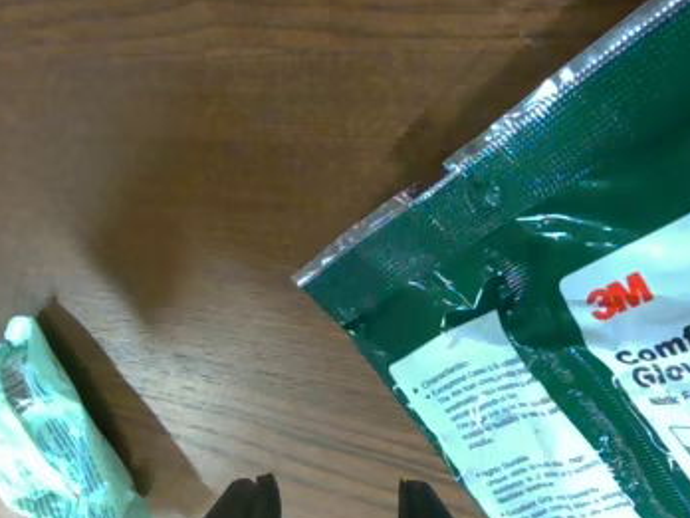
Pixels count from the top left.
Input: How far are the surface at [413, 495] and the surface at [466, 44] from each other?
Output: 5.3 inches
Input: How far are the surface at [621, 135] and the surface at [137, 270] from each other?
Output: 7.3 inches
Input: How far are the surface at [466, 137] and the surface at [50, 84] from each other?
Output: 6.4 inches
